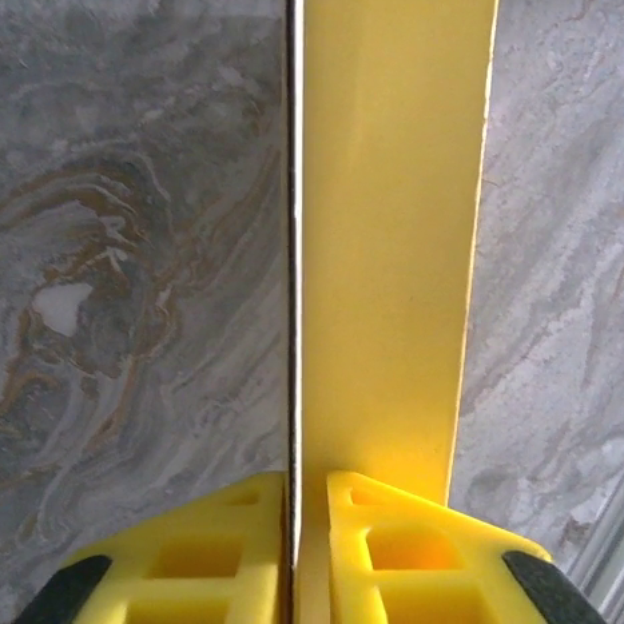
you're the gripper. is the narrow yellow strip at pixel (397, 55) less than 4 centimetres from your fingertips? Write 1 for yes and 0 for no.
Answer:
0
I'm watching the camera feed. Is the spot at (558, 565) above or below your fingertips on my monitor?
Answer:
below
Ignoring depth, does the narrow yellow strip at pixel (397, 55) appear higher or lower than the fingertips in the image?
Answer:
higher
